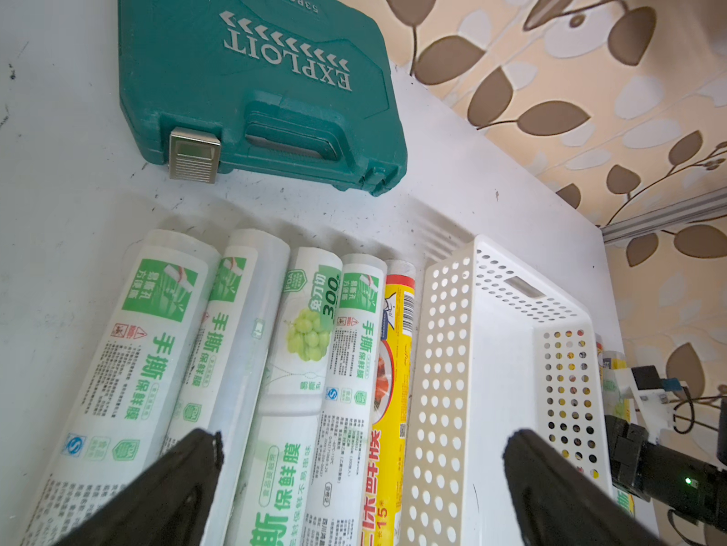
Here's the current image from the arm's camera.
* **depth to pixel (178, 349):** 18.0 centimeters
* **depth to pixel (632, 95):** 48.4 centimeters
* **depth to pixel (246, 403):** 19.9 centimeters
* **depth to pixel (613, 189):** 67.1 centimeters
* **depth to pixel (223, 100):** 22.3 centimeters
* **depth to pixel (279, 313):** 22.9 centimeters
